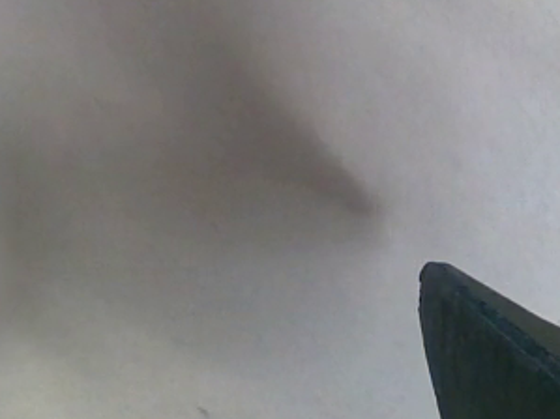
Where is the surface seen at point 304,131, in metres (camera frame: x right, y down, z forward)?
(0.005, -0.017, 0.162)

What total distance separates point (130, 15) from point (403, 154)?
0.067m

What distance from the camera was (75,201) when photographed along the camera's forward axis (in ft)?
0.530

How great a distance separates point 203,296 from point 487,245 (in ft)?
0.223

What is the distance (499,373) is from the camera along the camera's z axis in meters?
0.109

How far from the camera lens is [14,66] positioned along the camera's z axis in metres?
0.150

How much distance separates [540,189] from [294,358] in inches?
2.75

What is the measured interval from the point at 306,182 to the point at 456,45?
0.143ft

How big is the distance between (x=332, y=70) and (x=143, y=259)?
0.060 m

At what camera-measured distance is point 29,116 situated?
0.154 meters

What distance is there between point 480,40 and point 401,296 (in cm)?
6.2

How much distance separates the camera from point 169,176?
0.162 metres

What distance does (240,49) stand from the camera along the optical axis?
154 mm

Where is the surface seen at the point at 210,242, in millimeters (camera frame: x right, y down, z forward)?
(-16, 7, 168)

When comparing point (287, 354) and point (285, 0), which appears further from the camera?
point (287, 354)

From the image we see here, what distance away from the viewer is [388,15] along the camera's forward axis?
0.509 feet

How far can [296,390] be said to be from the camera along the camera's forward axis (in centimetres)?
18.4

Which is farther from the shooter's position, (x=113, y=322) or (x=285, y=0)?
(x=113, y=322)

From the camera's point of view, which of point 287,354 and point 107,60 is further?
point 287,354

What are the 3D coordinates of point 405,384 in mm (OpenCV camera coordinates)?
(31, 43, 187)

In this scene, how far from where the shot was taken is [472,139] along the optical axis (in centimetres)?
16.6
